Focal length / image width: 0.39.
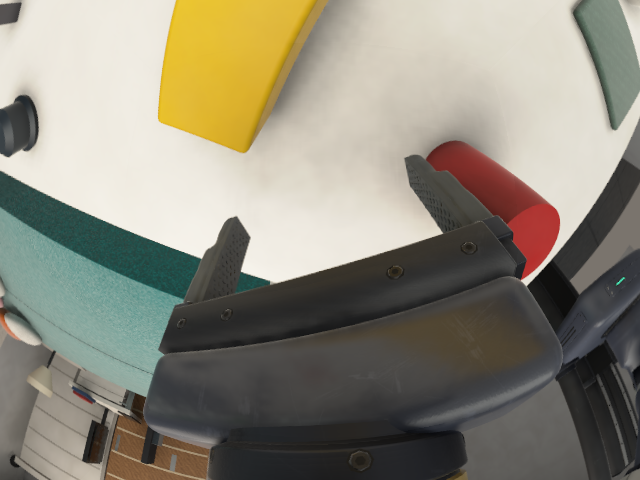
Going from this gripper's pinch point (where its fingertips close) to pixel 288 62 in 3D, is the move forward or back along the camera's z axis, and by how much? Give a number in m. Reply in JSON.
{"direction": "back", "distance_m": 0.056}

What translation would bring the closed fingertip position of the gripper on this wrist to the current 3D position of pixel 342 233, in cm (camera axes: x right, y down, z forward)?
(1.9, 2.0, 6.8)

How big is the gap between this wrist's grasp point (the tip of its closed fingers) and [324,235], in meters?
0.072

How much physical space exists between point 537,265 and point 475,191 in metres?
0.066

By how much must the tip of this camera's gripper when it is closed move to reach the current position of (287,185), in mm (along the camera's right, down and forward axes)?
(-26, -17, 38)

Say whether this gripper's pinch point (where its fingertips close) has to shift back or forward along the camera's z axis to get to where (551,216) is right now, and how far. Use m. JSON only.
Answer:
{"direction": "back", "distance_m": 0.060}

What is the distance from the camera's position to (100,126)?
0.470ft

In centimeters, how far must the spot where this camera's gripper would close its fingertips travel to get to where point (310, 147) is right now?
4.7

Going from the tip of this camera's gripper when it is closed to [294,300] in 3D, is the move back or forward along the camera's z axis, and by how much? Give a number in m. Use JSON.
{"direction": "back", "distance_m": 0.088}

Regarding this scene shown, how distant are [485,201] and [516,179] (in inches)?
1.13

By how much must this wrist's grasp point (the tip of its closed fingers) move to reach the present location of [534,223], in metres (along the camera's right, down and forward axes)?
(0.110, 0.017, -0.057)

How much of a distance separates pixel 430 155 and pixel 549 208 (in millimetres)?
102

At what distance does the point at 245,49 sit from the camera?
3.18 inches

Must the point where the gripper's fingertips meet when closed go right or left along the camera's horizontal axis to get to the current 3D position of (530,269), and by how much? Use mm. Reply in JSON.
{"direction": "right", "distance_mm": 131}

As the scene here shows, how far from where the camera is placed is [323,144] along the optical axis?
0.173 meters

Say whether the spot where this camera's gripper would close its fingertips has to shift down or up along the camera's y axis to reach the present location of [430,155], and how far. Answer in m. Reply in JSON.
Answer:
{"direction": "up", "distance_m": 0.040}

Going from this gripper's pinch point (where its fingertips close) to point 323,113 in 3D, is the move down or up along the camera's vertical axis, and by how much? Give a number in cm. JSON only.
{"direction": "up", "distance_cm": 6.2}

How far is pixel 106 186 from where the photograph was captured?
179 mm

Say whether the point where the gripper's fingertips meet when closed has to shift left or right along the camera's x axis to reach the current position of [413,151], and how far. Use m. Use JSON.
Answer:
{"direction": "right", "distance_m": 0.071}

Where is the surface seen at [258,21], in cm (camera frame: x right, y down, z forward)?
(-2.4, -8.6, 7.1)
